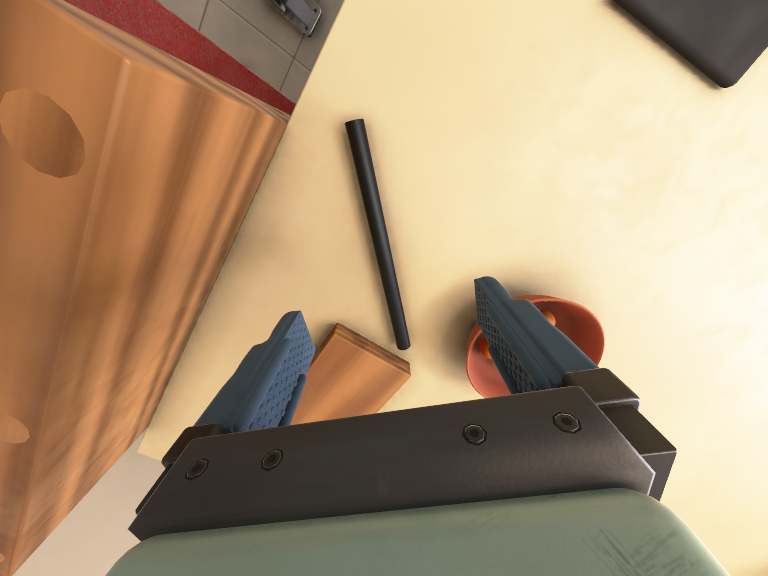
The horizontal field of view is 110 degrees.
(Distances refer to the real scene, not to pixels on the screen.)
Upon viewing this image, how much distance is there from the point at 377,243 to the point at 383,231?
0.48 inches

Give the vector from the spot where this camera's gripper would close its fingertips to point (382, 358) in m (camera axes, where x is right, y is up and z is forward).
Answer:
(-0.005, -0.061, 0.143)

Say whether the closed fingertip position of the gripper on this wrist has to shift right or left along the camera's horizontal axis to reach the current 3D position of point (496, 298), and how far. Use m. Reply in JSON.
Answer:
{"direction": "right", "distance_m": 0.046}

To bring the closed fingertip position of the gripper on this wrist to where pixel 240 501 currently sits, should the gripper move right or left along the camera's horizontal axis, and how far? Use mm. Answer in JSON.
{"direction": "left", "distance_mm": 31}

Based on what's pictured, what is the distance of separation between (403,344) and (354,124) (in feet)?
0.69

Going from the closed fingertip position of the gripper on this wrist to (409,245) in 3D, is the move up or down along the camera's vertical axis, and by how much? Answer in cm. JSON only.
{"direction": "up", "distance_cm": 5.7}

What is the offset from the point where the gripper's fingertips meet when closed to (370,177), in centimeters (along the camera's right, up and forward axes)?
(-1.4, 10.8, 7.4)

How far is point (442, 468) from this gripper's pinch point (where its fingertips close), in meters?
0.10

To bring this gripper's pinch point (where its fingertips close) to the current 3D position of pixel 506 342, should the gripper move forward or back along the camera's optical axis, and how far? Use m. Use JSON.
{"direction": "back", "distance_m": 0.054}

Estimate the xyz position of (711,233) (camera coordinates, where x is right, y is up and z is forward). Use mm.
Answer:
(309, 51, 257)

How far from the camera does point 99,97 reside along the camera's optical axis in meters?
0.09

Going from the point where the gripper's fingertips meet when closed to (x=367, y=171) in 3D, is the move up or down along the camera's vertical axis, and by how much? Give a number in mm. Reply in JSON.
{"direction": "up", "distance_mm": 112}

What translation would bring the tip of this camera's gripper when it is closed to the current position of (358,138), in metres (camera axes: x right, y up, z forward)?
(-0.023, 0.133, 0.061)

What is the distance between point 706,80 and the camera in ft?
0.69

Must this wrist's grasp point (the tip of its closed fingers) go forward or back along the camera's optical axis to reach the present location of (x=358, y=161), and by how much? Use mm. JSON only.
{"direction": "forward", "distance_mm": 68}

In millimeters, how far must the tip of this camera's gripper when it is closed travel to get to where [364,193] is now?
126

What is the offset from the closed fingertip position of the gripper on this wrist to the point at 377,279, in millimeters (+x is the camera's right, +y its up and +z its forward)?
(-10, 25, 128)

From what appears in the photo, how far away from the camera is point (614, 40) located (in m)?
0.20

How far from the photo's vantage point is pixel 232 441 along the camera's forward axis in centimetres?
6.6
